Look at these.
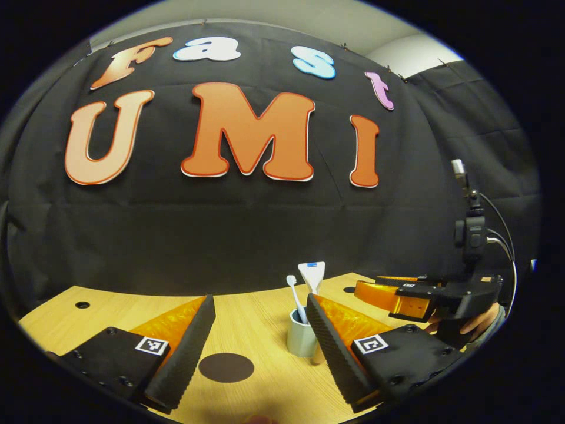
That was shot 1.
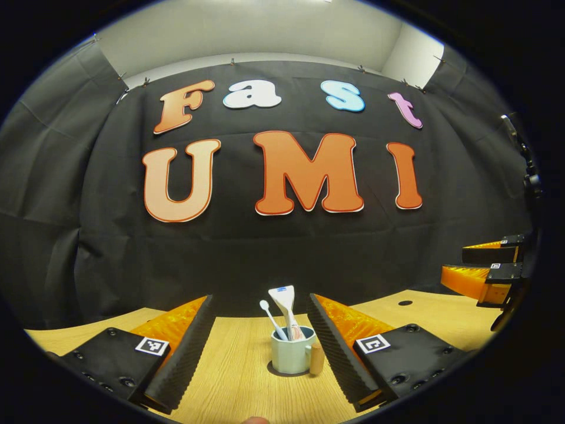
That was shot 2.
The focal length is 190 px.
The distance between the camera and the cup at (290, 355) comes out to 22.0 centimetres.
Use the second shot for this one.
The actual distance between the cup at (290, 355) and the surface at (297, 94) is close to 92.7 centimetres.
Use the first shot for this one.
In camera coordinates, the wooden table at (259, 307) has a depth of 46.3 centimetres.
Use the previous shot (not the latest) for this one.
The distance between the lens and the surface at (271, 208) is 51.9 centimetres.
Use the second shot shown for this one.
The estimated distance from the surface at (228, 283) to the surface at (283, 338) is 33.7 centimetres.
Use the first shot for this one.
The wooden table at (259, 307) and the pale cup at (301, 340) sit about 23.3 centimetres from each other.
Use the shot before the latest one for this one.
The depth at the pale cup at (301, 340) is 25.9 centimetres.
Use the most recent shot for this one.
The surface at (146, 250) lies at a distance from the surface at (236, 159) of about 46.6 centimetres.
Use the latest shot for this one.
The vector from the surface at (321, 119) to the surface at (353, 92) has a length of 34.7 centimetres.
